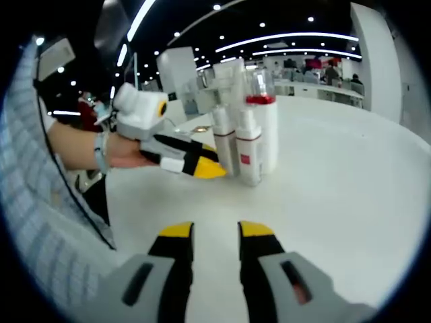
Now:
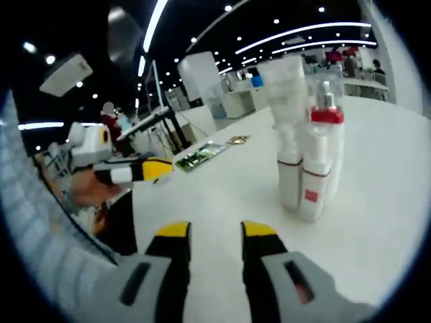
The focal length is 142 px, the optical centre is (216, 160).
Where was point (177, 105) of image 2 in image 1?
hidden
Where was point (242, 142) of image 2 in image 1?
[204, 130]
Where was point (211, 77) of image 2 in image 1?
[188, 73]
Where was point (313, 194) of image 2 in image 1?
[246, 157]
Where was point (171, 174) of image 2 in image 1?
hidden
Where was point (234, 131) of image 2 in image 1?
[199, 122]
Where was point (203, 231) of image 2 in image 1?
[163, 195]
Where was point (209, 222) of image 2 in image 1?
[168, 187]
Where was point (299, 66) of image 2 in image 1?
[241, 64]
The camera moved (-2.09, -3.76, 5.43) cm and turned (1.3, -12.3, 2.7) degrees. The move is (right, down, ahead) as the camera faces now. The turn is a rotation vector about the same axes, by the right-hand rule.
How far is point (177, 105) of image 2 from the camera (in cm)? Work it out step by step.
In image 1: hidden, so can't triangulate
Depth by eye: about 474.8 cm
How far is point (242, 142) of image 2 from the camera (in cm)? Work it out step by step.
In image 1: (204, 130)
Lens distortion: small
Corrected for the turn = (204, 130) rotated by (-1.3, 12.3, -2.7) degrees = (233, 133)
Shift in x = 233 - 242 = -9 px, too small to triangulate
Depth by eye: about 43.0 cm
